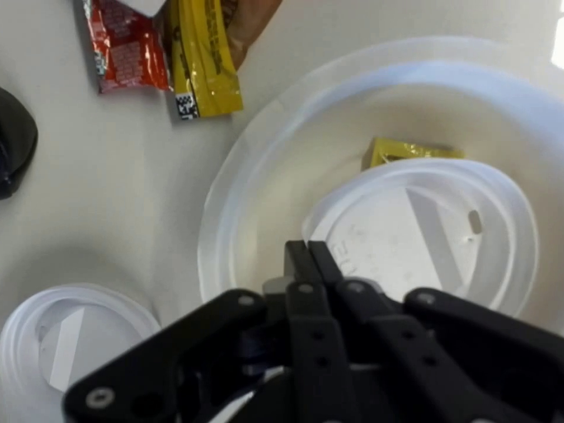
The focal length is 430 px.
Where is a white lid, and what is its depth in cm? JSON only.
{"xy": [381, 240], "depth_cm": 19.9}
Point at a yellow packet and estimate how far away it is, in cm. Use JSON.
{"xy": [408, 150], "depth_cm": 18.7}
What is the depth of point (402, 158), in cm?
18.8
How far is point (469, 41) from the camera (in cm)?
15.7
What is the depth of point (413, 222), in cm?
19.6
